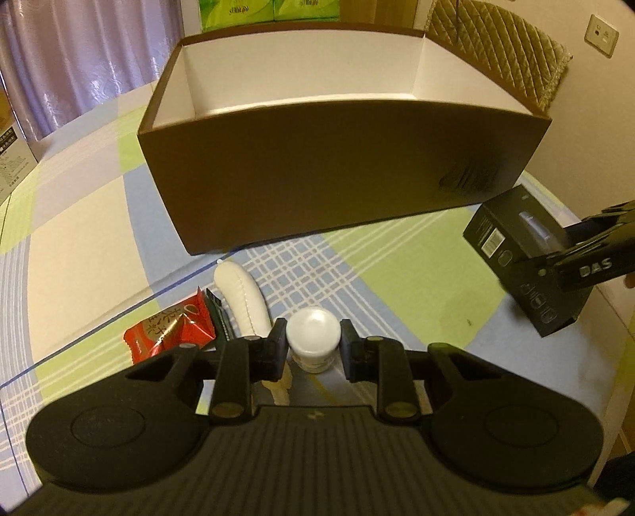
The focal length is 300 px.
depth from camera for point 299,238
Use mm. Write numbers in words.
Two hundred forty-nine millimetres.
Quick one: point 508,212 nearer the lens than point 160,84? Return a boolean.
False
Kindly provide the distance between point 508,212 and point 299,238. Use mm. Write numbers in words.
One hundred eighty-eight millimetres.
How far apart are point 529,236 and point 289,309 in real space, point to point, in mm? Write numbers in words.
Two hundred eight millimetres.
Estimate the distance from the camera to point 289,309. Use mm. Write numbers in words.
Two hundred eleven millimetres.
